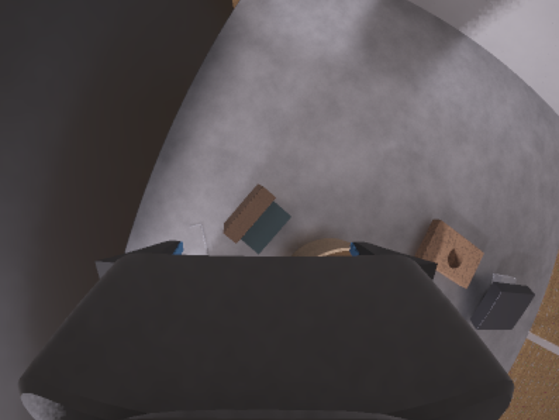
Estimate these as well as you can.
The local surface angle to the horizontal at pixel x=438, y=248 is 0°.
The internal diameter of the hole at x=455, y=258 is 1.5 in.
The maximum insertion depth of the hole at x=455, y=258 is 1.0 in.
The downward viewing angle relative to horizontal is 88°.
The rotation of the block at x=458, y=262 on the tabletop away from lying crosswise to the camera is 30°.
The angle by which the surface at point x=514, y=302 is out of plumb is 68°.
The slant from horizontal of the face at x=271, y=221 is 0°.
